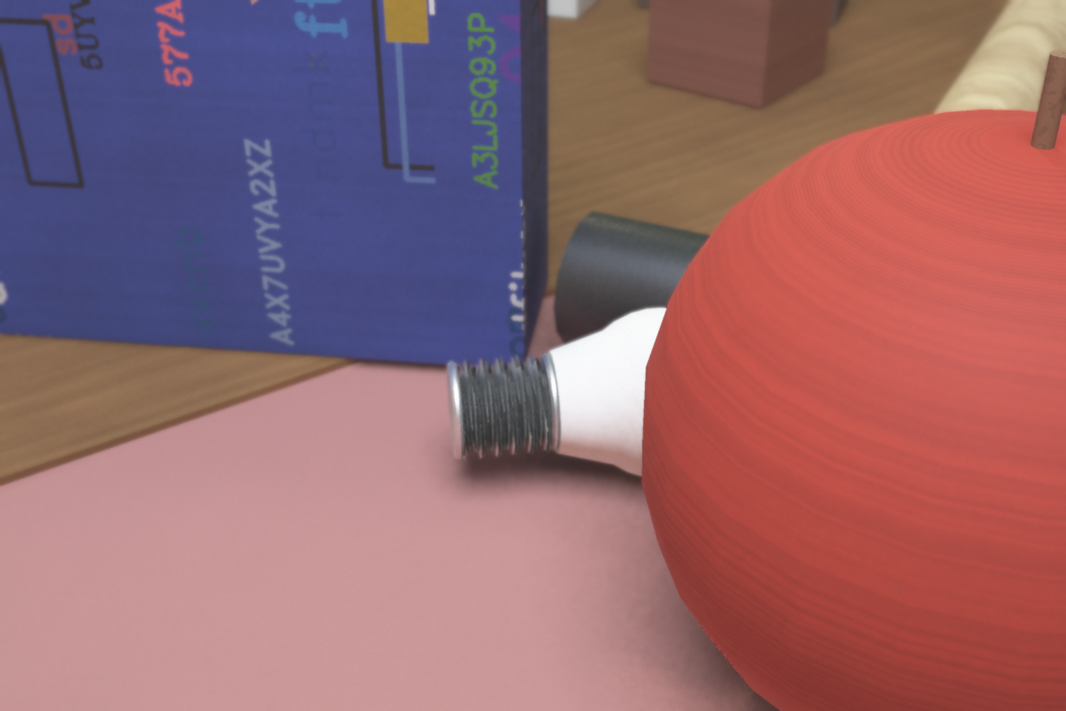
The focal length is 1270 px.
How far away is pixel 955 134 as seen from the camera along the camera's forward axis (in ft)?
0.468

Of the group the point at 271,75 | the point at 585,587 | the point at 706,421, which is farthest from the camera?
the point at 271,75

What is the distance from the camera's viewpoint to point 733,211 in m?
0.157

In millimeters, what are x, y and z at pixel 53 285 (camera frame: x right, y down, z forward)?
(-93, -14, 247)

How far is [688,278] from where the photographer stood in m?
0.154

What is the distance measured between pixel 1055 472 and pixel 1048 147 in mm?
39

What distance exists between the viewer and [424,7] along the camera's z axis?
0.208 metres

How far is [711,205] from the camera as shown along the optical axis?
0.307m

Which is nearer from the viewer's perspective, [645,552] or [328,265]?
[645,552]

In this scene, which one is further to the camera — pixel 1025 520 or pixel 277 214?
pixel 277 214

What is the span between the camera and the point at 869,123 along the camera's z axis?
35.2cm

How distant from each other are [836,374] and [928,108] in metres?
0.261

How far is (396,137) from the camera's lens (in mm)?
220

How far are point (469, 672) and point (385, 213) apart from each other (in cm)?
8.8

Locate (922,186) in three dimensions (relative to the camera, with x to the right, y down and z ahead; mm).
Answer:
(41, -18, 134)

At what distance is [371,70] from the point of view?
0.704 ft

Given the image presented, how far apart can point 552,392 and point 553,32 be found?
0.824 feet

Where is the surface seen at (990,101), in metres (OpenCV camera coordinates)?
(0.106, -0.059, 0.294)

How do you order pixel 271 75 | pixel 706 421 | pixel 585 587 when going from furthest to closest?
pixel 271 75 → pixel 585 587 → pixel 706 421

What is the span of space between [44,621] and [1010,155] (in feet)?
0.481

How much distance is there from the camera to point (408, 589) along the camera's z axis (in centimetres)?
19.2

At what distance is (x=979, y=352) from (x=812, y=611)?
32 millimetres

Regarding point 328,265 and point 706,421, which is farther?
point 328,265
